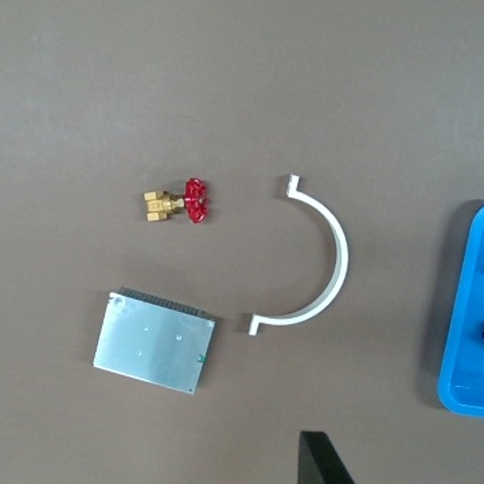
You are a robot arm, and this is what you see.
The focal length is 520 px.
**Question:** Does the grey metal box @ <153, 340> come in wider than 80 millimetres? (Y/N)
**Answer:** Y.

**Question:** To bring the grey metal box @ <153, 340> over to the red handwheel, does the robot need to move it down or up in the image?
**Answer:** Up.

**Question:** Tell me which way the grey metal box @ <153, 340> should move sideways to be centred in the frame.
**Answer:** Right.

